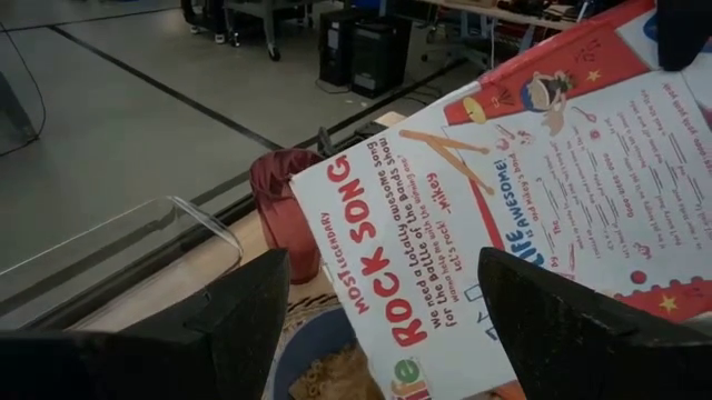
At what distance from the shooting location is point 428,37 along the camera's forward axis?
4138 mm

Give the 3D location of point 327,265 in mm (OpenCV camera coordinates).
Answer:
(-22, 45, 263)

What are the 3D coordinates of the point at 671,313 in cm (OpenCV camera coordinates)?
(19.9, 7.1, 22.7)

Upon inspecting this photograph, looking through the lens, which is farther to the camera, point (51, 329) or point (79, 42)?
point (79, 42)

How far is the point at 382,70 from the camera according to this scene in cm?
296.7

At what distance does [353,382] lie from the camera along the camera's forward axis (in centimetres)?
30.5

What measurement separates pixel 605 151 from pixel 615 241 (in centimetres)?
6.0

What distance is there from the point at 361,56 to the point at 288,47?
1341 mm

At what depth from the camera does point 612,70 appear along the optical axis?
0.239 m

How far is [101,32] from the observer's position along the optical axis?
12.637 ft

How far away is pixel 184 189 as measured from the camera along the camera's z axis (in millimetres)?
2010

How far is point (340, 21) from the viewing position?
9.675 ft

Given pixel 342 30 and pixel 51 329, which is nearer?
pixel 51 329

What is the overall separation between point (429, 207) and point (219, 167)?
2.143 m

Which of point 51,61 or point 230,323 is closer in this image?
point 230,323

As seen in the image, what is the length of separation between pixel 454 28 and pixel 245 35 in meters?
2.248

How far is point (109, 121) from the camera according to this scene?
2.502 m
